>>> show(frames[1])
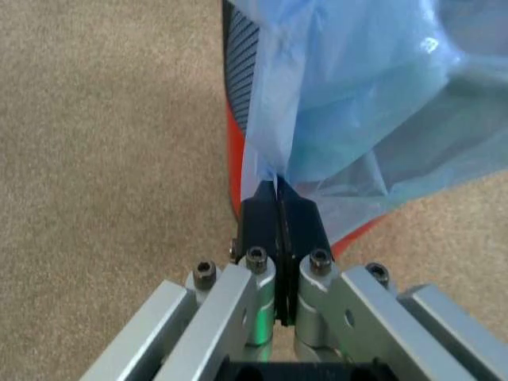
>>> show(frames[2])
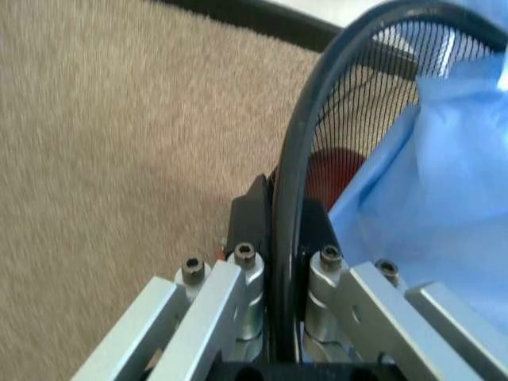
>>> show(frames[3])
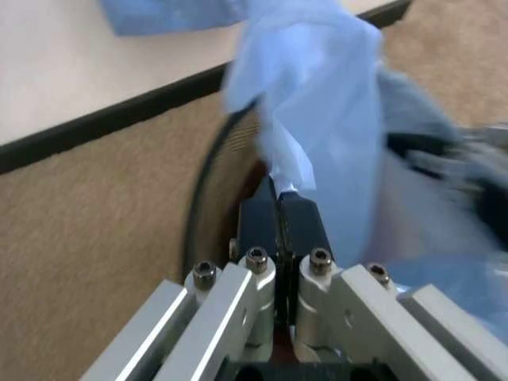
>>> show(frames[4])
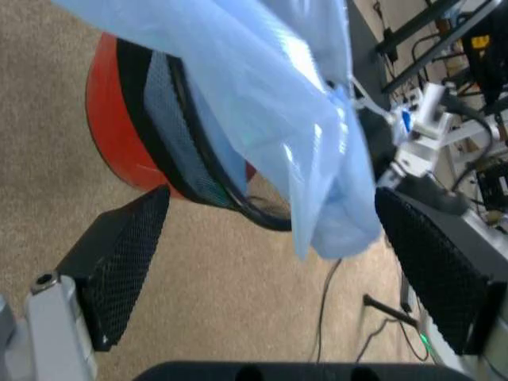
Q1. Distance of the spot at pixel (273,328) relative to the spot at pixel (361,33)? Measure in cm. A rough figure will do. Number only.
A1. 117

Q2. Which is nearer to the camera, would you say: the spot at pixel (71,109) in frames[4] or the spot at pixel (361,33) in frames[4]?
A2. spot at pixel (71,109) in frames[4]

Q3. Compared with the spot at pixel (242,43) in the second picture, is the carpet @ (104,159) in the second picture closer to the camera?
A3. yes

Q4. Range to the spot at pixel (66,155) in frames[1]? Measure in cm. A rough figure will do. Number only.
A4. 35

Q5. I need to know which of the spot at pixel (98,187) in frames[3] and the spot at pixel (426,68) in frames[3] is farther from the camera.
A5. spot at pixel (426,68) in frames[3]

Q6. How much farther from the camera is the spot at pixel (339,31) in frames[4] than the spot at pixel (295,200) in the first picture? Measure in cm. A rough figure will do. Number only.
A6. 16

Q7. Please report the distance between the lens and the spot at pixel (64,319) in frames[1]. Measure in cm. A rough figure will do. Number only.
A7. 28

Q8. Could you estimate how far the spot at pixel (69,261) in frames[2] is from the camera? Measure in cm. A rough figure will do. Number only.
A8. 29

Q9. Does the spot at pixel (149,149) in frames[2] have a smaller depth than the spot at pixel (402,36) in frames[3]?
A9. yes

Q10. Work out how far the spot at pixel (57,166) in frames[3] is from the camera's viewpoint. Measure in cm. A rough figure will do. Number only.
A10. 47

